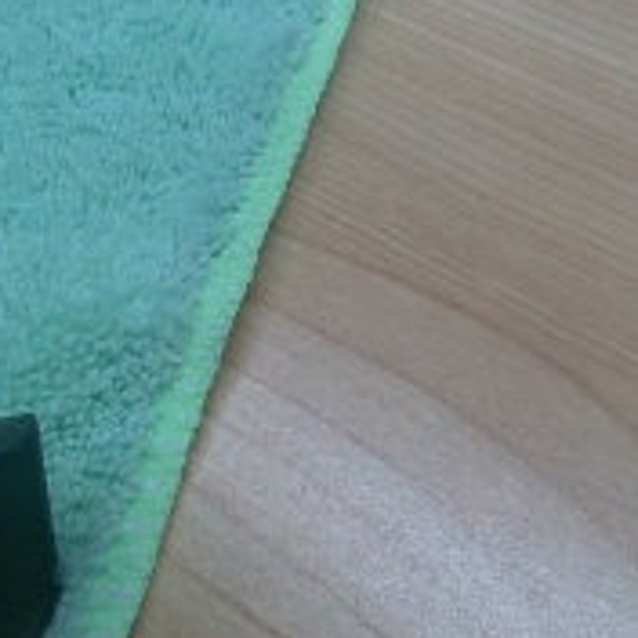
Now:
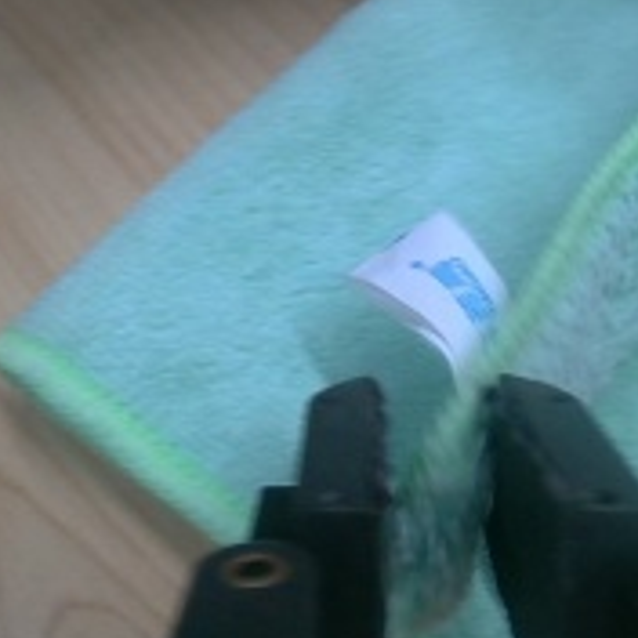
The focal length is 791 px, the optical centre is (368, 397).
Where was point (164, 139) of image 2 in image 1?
out of view
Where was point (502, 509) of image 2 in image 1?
on the gripper
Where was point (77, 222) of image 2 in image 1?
out of view
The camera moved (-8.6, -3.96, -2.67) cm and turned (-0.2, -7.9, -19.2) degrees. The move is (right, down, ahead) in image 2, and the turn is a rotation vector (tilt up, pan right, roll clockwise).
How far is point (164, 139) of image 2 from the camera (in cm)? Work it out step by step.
In image 1: out of view, so can't triangulate
Depth by eye ≈ 18.0 cm
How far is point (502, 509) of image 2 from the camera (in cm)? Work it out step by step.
In image 1: it moves with the camera, so can't triangulate
Depth by eye ≈ 9.3 cm
